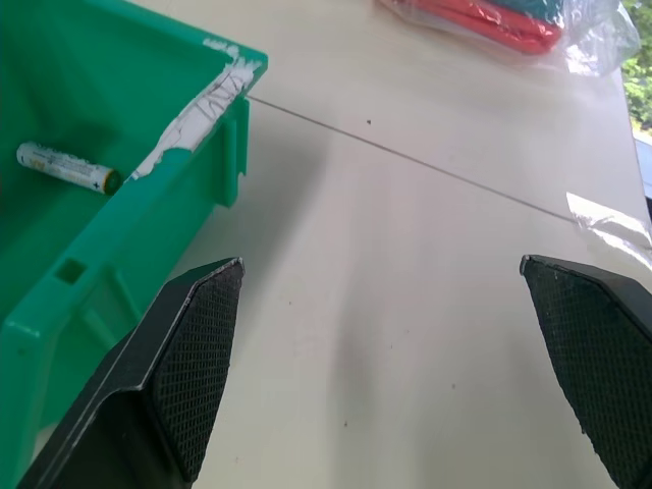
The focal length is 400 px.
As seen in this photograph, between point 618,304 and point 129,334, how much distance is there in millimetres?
83

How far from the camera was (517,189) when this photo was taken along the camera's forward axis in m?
0.28

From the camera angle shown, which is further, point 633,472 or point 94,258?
point 94,258

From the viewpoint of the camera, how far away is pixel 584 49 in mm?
392

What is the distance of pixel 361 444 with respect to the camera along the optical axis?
6.56 inches

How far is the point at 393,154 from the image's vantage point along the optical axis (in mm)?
273

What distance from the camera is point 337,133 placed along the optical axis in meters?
0.27

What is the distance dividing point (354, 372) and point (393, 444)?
0.03 metres

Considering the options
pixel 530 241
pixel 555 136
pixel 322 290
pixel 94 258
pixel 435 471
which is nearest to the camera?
pixel 94 258

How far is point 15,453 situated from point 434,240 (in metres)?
0.21

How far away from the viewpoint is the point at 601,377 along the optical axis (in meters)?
0.07

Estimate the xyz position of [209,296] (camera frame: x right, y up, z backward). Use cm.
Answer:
(-2.2, -1.0, -7.8)

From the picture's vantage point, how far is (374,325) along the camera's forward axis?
198 mm

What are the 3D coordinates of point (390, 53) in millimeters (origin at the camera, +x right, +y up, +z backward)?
(61, 167, -349)

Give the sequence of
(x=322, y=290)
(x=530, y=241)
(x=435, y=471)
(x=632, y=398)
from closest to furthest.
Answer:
(x=632, y=398) < (x=435, y=471) < (x=322, y=290) < (x=530, y=241)

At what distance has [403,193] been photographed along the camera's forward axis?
0.833 ft

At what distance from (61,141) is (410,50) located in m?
0.29

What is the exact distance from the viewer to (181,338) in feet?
0.21

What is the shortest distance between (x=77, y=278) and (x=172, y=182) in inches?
1.77

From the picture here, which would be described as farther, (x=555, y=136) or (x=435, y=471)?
(x=555, y=136)

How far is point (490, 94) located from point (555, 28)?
3.63 inches

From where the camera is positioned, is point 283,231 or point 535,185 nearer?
point 283,231

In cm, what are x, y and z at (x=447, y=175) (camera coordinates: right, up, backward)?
(8.6, 4.7, -27.2)
